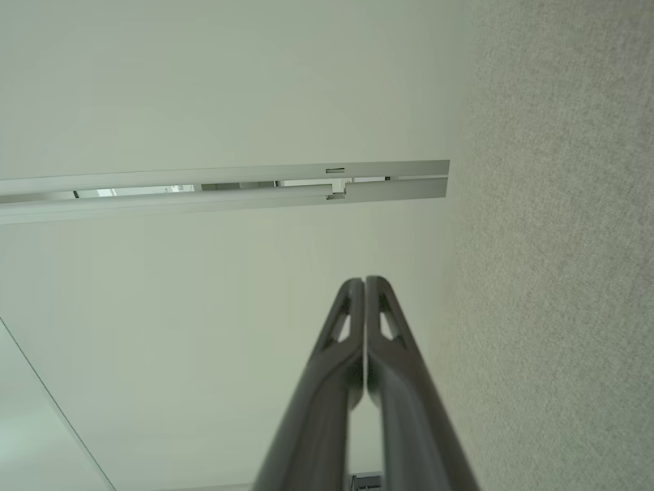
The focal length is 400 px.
Prompt: Can you measure the point at (106, 329) to the point at (396, 2)? (in cm) Leave out the unit.
Response: 90.5

Prompt: is the point at (518, 10) nearer to camera compared to the point at (312, 181)
Reply YES or NO.
Response: YES

Prompt: Work out how far the point at (312, 181) is from the point at (425, 298). (in cm) Leave out the unit.
Response: 37.7

Prompt: How far back from the lens is the point at (571, 135)? (in cm) Leave out the unit.
Response: 19.7

Prompt: Which is more close to camera, the point at (106, 329) or the point at (396, 2)?
Response: point at (396, 2)

Prompt: please estimate depth for the point at (425, 298)
(in cm) Leave out the unit.
Response: 90.7

